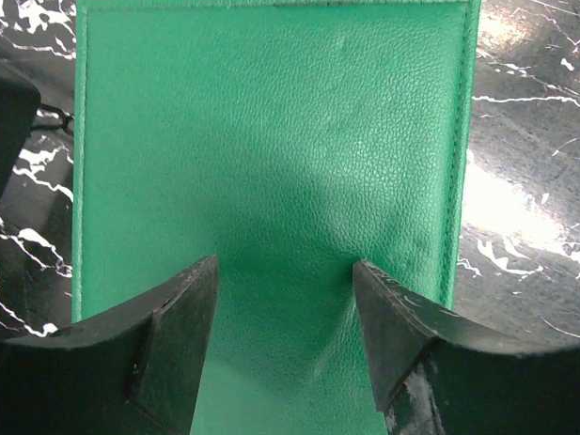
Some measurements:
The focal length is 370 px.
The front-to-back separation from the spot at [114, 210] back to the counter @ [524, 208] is fifty-seven millimetres.
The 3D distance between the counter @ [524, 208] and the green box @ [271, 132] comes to one hundred sixty-seven millimetres.
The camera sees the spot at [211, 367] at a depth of one hundred sixty-one millimetres.
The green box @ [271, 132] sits one hundred forty-nine millimetres from the camera.
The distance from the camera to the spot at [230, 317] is one hundred fifty-seven millimetres.
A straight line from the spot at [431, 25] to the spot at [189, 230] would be one hundred twenty-six millimetres long.
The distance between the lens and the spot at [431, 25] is one hundred thirty-seven millimetres.
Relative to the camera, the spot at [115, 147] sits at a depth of one hundred sixty-one millimetres.
